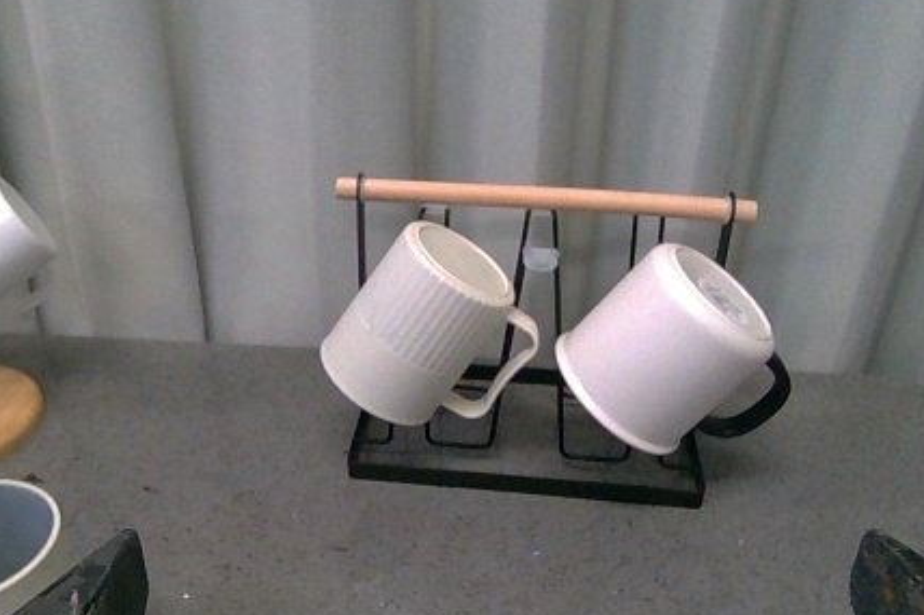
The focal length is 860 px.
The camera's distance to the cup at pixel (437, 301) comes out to 47cm.
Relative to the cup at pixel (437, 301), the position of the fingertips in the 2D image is lower.
